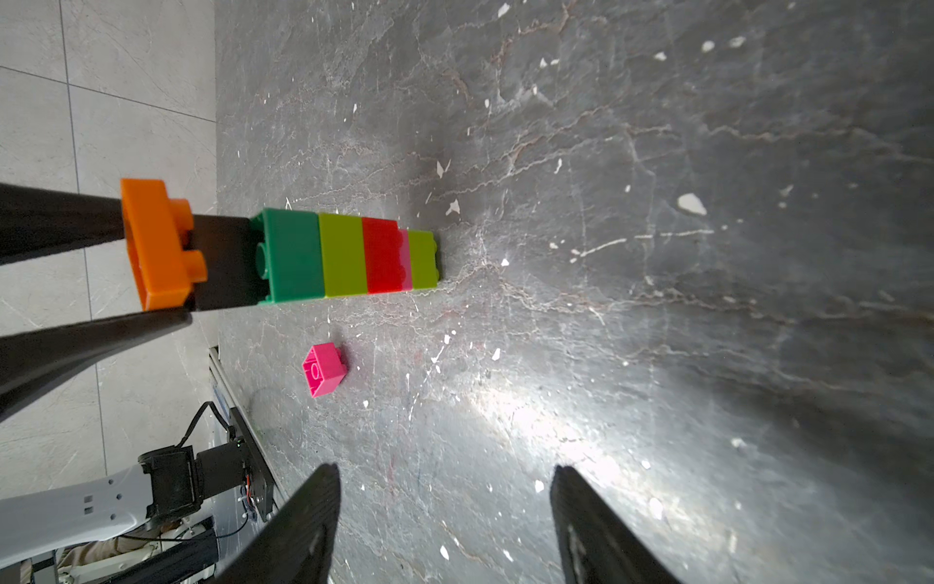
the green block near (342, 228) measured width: 0.7in
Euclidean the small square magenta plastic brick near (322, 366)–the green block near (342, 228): 6.6in
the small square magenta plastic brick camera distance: 10.7in
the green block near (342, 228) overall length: 1.3in
